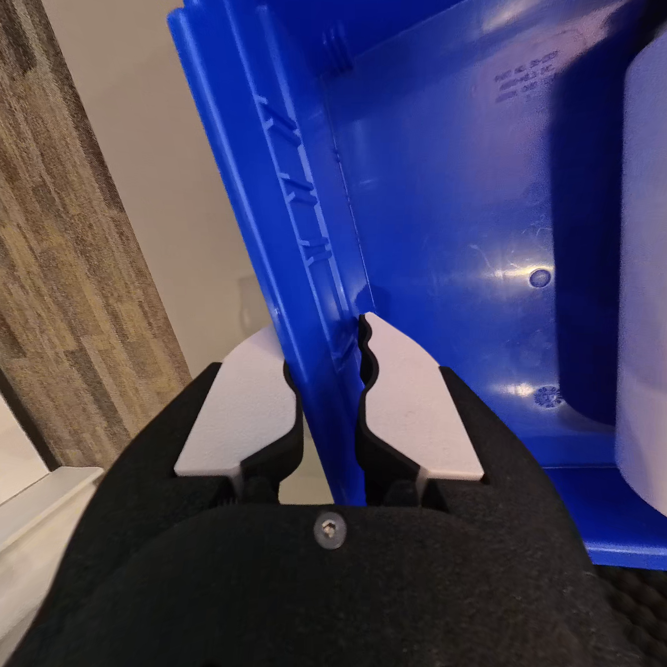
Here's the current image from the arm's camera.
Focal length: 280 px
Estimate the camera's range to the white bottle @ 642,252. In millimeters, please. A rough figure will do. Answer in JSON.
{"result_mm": 108}

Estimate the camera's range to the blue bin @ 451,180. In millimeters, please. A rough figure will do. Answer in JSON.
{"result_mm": 146}

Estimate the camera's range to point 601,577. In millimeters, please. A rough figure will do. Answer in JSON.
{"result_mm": 187}

